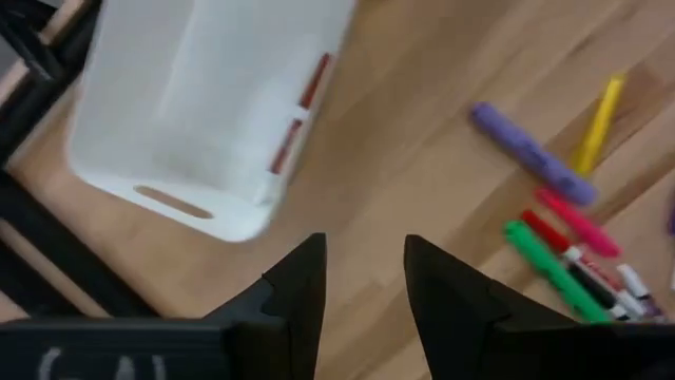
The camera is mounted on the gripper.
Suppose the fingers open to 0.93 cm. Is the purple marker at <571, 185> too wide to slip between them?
yes
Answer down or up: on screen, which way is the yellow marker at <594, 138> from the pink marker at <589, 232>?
up
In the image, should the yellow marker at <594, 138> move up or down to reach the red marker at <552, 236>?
down
